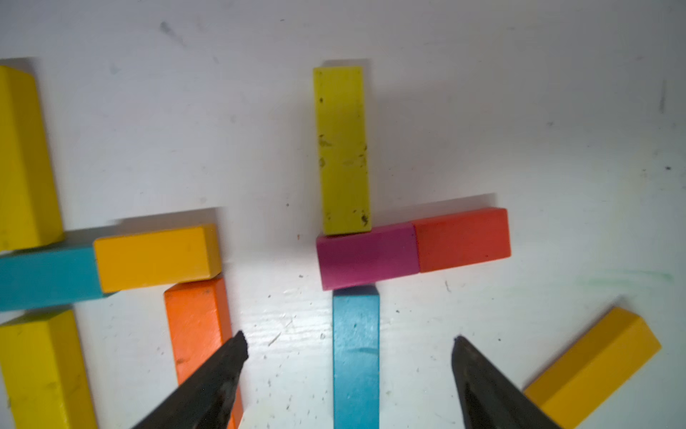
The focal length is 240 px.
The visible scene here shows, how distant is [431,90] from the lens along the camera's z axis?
150mm

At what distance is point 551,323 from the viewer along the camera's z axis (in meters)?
0.168

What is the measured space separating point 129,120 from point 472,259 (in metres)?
0.215

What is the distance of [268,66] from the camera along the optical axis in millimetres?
142

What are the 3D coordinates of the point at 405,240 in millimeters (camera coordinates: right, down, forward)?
(38, 15, 143)

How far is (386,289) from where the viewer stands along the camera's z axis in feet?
0.525

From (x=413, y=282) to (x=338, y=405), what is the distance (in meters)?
0.085

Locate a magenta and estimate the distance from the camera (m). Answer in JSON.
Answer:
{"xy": [367, 259], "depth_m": 0.143}

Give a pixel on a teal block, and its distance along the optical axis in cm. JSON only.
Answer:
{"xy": [356, 389], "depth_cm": 14.8}

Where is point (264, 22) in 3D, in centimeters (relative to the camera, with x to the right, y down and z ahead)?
(-4.5, -10.3, 14.0)

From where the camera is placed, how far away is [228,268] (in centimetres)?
15.0

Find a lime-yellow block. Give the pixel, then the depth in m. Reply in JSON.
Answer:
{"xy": [344, 149], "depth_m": 0.136}

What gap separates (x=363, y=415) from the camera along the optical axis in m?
0.151

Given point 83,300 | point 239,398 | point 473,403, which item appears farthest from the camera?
point 239,398

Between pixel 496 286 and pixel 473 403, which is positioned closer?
pixel 473 403

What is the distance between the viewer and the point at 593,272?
0.550ft

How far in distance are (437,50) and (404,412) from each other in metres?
0.224

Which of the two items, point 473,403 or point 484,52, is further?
point 484,52

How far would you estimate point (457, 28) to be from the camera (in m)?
0.148

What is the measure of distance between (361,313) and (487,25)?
183 millimetres
